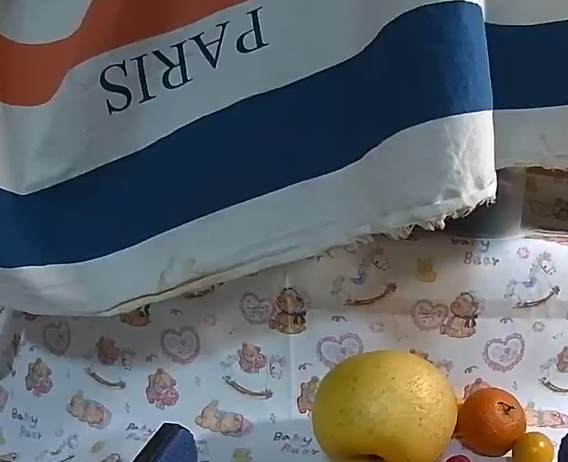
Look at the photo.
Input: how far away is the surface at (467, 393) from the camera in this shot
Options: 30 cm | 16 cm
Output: 30 cm
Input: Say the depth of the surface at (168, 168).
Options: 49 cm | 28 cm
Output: 28 cm
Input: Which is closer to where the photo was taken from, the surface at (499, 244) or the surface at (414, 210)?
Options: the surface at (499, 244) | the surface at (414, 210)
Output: the surface at (414, 210)
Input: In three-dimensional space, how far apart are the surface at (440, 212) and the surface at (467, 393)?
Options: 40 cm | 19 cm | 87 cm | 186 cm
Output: 19 cm
